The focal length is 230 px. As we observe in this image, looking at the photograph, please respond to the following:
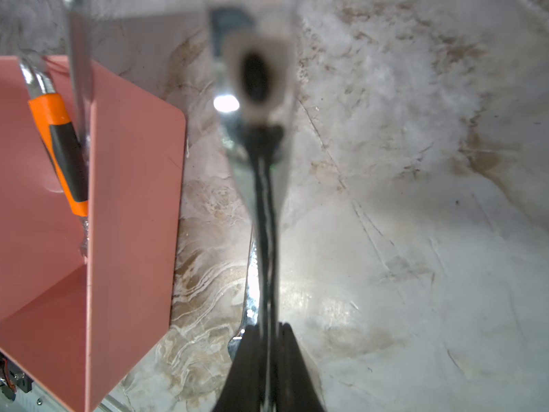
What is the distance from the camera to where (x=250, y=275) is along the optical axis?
199 mm

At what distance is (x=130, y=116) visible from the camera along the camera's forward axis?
152 millimetres

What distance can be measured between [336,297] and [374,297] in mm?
27

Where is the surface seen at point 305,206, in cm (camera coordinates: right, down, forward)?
(2.3, 0.0, 17.7)

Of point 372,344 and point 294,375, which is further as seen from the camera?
point 372,344

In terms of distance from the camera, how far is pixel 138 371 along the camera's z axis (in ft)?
0.881

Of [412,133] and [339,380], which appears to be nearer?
[412,133]

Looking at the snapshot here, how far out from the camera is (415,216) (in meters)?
0.152

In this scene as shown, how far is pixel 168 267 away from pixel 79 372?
0.320ft

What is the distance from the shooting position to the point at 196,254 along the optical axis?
0.219 m

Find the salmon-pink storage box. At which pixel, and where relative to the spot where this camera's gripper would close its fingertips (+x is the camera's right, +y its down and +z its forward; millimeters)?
(130, 196), offset (-102, -56, 67)

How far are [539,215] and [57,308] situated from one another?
404mm

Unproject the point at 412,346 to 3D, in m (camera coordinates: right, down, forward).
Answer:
(0.094, 0.090, 0.160)

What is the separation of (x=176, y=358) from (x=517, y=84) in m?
0.338

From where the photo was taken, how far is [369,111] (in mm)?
154

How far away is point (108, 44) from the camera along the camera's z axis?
9.10 inches

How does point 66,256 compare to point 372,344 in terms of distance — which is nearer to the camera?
point 372,344

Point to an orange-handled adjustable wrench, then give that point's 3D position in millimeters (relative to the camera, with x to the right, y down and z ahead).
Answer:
(59, 142), at (-150, -41, 156)

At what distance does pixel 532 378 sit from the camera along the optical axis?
0.458ft
